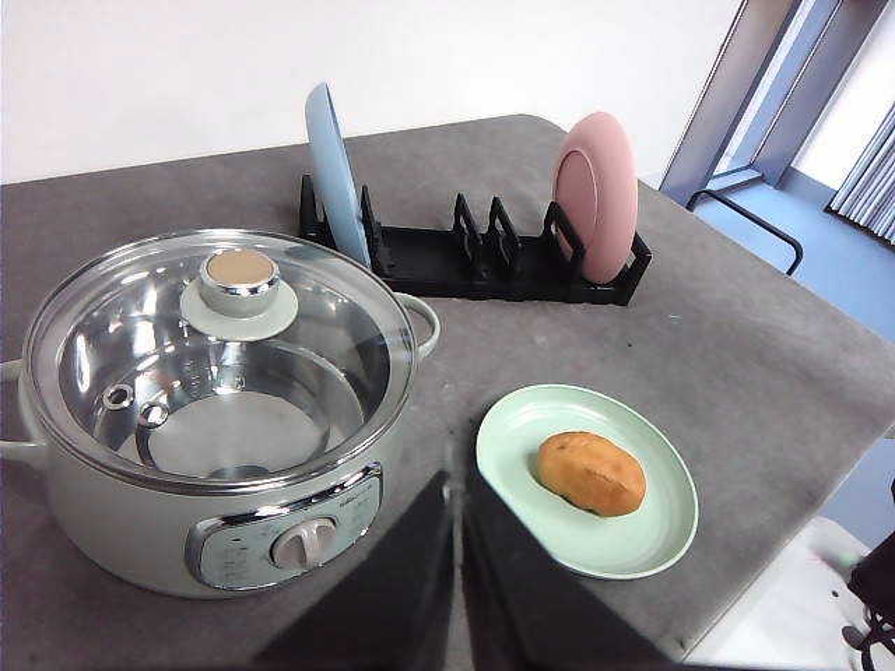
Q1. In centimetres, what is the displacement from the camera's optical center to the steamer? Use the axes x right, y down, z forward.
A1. -20.5, 7.0, 51.4

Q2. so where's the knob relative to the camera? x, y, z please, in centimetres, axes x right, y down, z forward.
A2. -13.5, -3.3, 38.4

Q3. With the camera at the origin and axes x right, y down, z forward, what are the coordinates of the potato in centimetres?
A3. 10.4, 11.4, 52.8

